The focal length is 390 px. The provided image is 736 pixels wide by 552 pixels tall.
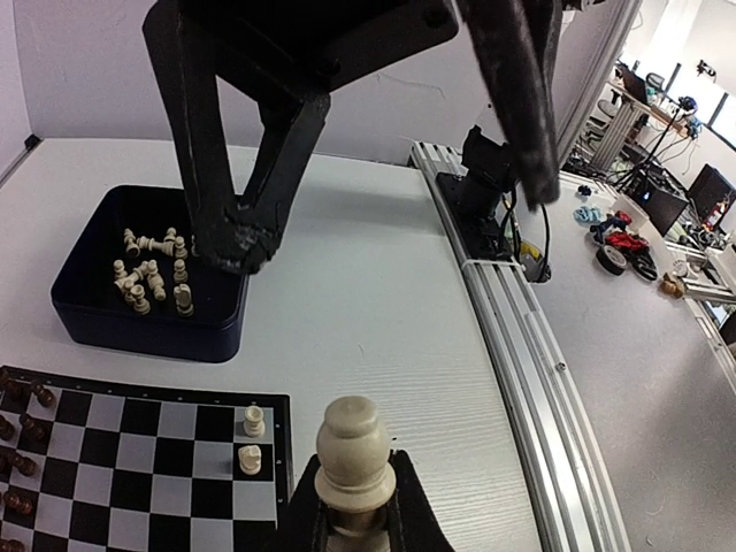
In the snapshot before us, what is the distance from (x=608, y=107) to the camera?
2745 mm

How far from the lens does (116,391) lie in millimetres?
280

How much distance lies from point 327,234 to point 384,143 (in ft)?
0.898

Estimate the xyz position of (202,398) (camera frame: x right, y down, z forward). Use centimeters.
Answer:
(-12.9, 10.8, 29.9)

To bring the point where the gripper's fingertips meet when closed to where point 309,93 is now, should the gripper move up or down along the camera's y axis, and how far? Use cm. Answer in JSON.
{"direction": "up", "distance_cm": 11.3}

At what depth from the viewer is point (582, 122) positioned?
65.7 centimetres

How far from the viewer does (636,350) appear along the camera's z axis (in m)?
0.464

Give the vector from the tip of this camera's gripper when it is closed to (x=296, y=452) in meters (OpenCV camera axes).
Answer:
(-0.050, 0.099, 0.206)

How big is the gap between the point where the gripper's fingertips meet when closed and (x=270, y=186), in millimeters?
79

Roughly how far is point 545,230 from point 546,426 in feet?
1.147

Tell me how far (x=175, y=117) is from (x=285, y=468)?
10.68 inches

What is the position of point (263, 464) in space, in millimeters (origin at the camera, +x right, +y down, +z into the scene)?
(-72, 151, 274)

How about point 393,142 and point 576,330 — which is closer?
point 576,330

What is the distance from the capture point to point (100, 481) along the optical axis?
22.5 cm

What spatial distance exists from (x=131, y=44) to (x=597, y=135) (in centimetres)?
357.0

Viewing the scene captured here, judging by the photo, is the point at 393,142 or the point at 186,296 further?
the point at 393,142

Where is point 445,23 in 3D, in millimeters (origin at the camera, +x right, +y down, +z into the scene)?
(28, -77, 104)

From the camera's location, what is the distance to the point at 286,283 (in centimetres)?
42.9

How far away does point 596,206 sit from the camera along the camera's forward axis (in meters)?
0.731

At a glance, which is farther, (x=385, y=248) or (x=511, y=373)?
(x=385, y=248)

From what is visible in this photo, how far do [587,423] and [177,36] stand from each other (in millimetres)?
468

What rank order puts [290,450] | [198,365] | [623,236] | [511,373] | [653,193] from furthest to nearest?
1. [653,193]
2. [623,236]
3. [511,373]
4. [198,365]
5. [290,450]

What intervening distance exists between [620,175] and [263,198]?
3476 mm

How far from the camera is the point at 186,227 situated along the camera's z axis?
1.460ft

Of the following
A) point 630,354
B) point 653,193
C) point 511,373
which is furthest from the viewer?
point 653,193

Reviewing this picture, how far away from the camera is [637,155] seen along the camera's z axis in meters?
2.712

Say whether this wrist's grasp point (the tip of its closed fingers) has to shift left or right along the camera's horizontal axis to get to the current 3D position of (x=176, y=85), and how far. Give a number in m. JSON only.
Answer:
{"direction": "left", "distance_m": 0.044}
